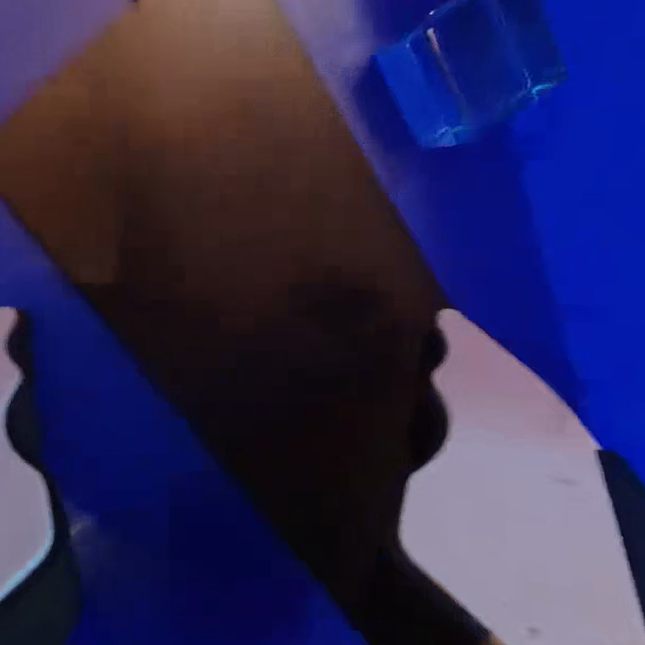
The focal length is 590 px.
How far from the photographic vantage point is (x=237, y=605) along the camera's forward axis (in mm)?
169

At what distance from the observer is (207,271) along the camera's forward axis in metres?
0.143

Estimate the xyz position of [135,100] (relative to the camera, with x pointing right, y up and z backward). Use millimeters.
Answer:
(-43, 49, -128)

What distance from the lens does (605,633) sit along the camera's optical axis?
2.66 inches

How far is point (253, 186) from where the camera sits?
0.142m

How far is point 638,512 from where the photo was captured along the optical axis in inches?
3.31

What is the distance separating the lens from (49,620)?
0.066 m

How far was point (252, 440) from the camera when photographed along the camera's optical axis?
6.19 inches

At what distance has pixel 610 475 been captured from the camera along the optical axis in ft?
0.294

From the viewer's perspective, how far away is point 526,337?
0.178m
